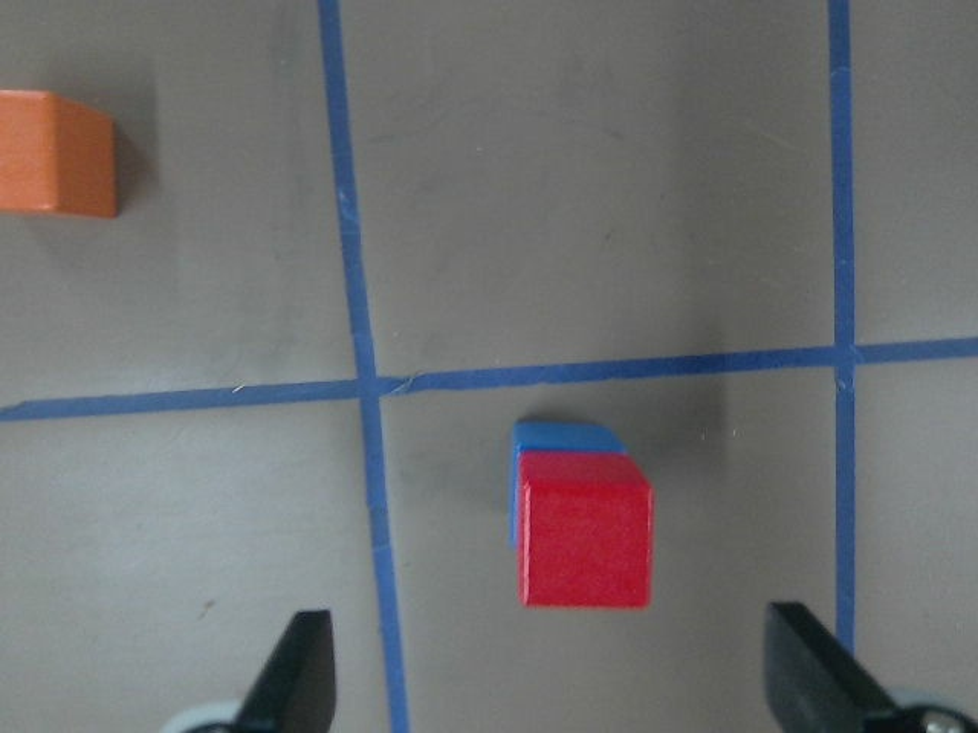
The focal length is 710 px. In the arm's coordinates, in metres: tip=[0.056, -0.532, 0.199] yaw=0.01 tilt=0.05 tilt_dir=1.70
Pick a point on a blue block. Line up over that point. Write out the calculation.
Blue block: pixel (531, 435)
Spot straight below the gripper: (527, 506)
Offset right in the image ≈ 0.005 m
Offset up in the image ≈ 0.016 m
Image right, in the arm's axes = (cos(yaw), sin(yaw)) = (cos(0.01), sin(0.01)) = (1.000, 0.010)
Image up, in the arm's axes = (-sin(yaw), cos(yaw)) = (-0.010, 1.000)
Move = offset right × image right + offset up × image up = 0.005 × (1.000, 0.010) + 0.016 × (-0.010, 1.000) = (0.005, 0.016) m
Target = tip + move = (0.056, -0.532) + (0.005, 0.016) = (0.061, -0.516) m
Distance to move = √(0.005² + 0.016²) = 0.017 m
Lined up to begin with (within 0.02 m)? 0.017 < 0.02, so yes
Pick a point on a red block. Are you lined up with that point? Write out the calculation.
Red block: pixel (586, 515)
Spot straight below the gripper: (527, 506)
Offset right in the image ≈ 0.022 m
Offset up in the image ≈ -0.003 m
Image right, in the arm's axes = (cos(yaw), sin(yaw)) = (cos(0.01), sin(0.01)) = (1.000, 0.010)
Image up, in the arm's axes = (-sin(yaw), cos(yaw)) = (-0.010, 1.000)
Move = offset right × image right + offset up × image up = 0.022 × (1.000, 0.010) + (-0.003) × (-0.010, 1.000) = (0.022, -0.003) m
Target = tip + move = (0.056, -0.532) + (0.022, -0.003) = (0.078, -0.535) m
Distance to move = √(0.022² + (-0.003)²) = 0.022 m
Lined up (within 0.02 m)? 0.022 ≥ 0.02, so no
